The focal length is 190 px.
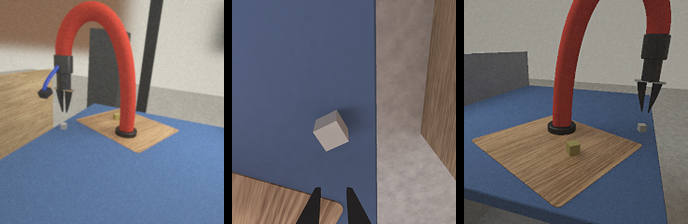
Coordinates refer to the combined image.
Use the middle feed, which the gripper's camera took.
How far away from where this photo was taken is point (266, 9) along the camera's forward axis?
5.26 inches

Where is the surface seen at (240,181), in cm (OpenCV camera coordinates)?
(-11.4, 7.6, 19.9)

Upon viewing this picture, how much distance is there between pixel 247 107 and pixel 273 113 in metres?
0.024

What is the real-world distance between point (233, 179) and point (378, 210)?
108.7 centimetres

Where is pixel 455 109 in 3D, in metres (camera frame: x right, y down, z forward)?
(0.340, -0.008, 0.599)

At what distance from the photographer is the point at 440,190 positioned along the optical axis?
3.435ft

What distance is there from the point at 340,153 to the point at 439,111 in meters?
0.624

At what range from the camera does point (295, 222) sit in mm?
228

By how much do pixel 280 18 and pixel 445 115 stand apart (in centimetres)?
66.1

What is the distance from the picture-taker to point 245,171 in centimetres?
19.6

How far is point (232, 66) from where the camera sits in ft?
0.491

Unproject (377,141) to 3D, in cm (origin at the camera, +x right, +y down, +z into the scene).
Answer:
(16.0, 13.9, 91.0)

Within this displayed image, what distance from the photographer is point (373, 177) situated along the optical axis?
20.2 cm

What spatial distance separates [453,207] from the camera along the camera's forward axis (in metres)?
1.105

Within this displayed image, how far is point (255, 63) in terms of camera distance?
149 mm

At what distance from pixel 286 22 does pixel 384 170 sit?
959 millimetres

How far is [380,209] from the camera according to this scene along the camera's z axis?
1.106m
